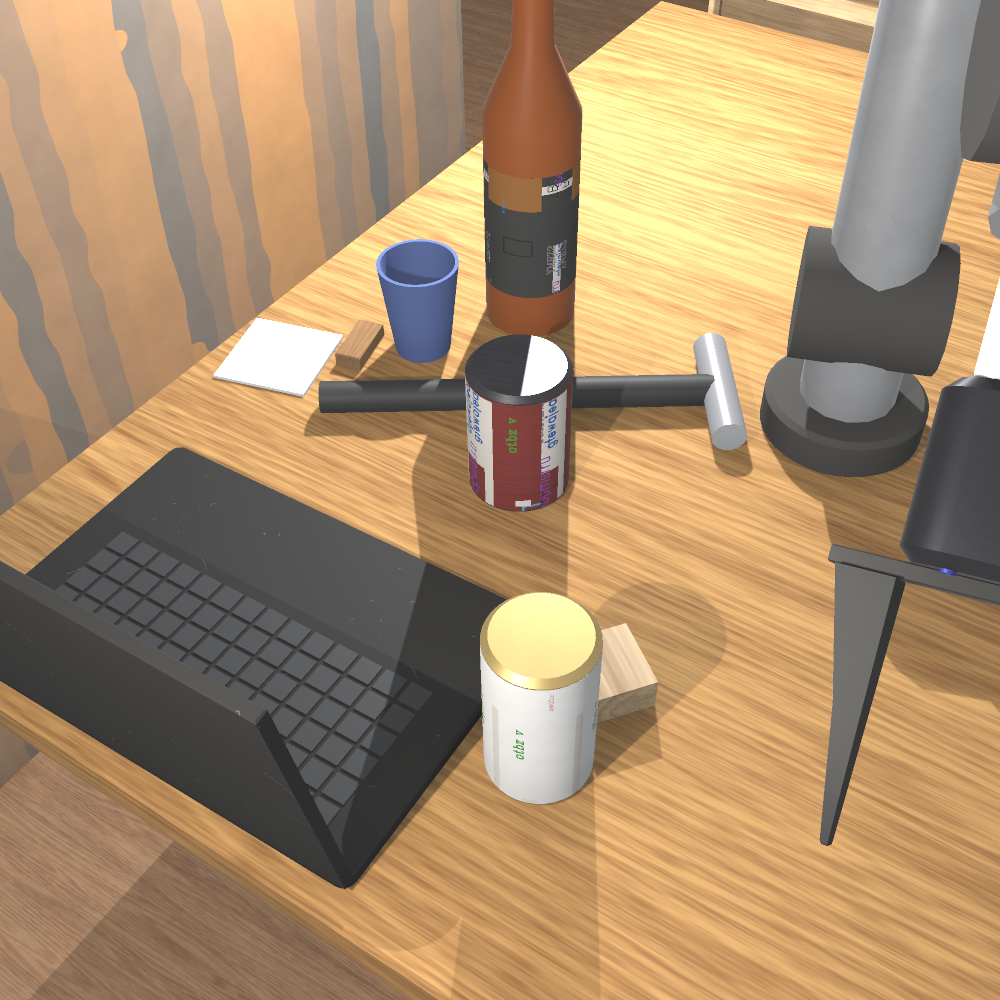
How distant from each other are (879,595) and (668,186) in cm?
86.5

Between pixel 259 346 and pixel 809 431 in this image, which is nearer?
pixel 809 431

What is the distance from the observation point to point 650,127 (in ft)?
4.18

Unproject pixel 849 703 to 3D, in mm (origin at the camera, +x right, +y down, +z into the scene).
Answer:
(114, 66, 397)

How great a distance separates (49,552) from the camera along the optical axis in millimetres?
863

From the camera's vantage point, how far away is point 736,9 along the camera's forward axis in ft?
5.67

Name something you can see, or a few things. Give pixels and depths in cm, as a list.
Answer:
- block [359, 344]: 100.3 cm

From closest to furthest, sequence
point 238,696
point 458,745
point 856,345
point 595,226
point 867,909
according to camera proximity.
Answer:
point 238,696, point 867,909, point 458,745, point 856,345, point 595,226

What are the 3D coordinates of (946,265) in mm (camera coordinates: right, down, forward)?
(298, -157, 816)

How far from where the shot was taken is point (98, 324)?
1324 mm

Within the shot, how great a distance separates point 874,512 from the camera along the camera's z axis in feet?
2.89

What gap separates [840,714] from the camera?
398 mm

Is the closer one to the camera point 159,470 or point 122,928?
point 159,470

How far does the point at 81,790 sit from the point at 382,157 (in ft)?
2.96

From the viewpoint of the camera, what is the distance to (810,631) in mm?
807

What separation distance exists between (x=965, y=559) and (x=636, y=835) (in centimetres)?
37.7

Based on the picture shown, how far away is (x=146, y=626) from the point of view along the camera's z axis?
800 mm

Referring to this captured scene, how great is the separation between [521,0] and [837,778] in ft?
2.10
